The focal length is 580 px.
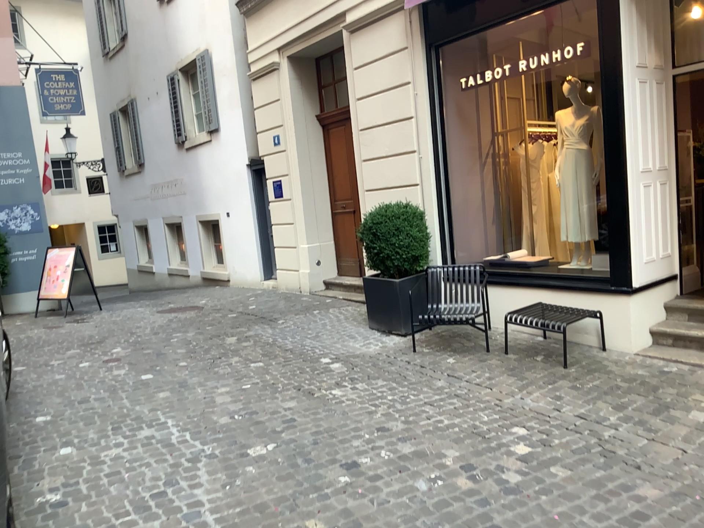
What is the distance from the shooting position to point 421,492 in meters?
2.95

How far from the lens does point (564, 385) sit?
14.6 feet

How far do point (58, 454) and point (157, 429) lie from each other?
1.97 ft

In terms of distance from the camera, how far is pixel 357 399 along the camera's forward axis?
171 inches

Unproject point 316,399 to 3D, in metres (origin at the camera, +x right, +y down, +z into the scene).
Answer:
(-0.22, 1.01, 4.38)

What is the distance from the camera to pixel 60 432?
12.6 feet

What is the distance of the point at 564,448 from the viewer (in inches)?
135

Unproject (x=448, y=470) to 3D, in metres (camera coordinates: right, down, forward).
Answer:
(0.56, 1.12, 3.18)

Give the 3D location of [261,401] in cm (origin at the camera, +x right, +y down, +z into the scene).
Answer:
(-63, 102, 435)

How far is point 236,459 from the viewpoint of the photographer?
11.1ft

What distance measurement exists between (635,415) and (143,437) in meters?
3.20

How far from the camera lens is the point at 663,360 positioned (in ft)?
15.4

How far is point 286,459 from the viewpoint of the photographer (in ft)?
11.0

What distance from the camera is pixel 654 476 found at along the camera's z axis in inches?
121
